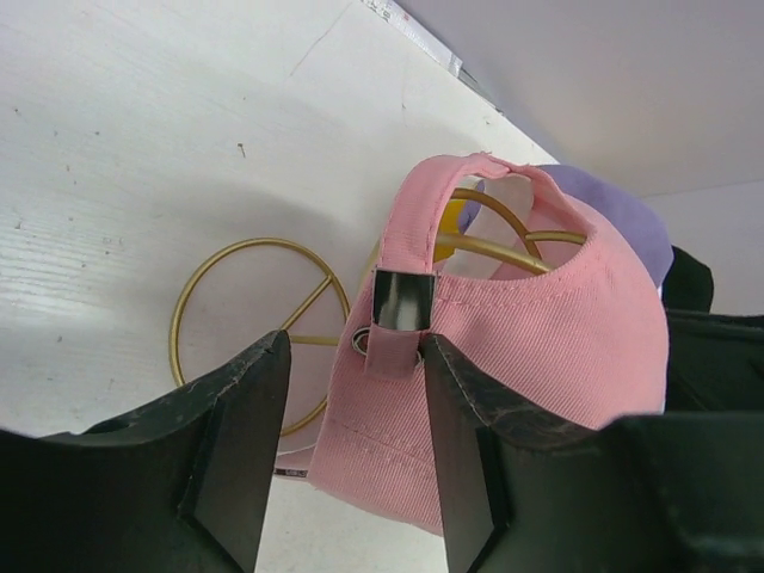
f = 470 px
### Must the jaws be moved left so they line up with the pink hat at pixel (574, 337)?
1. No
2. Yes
1

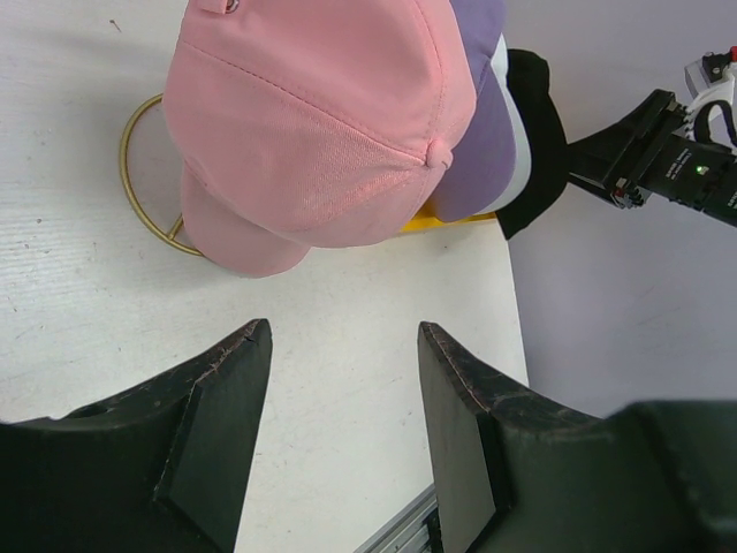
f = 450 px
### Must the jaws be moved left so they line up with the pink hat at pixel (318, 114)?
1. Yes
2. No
1

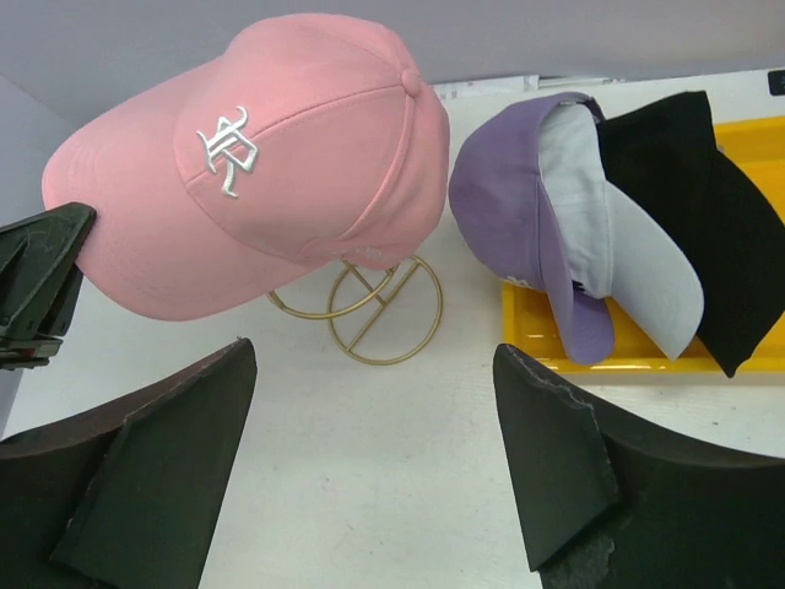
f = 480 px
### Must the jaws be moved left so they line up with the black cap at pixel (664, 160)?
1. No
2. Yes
1

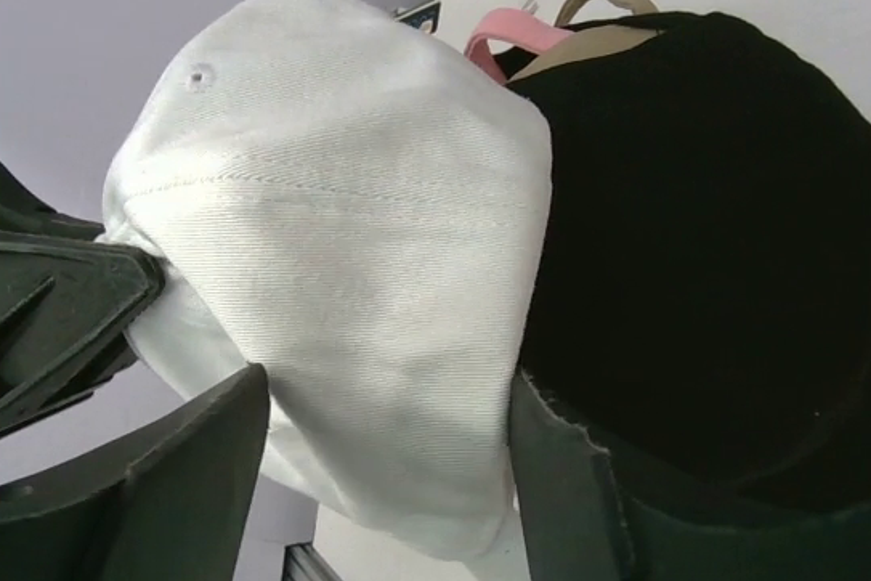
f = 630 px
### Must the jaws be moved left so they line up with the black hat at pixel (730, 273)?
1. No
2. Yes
1

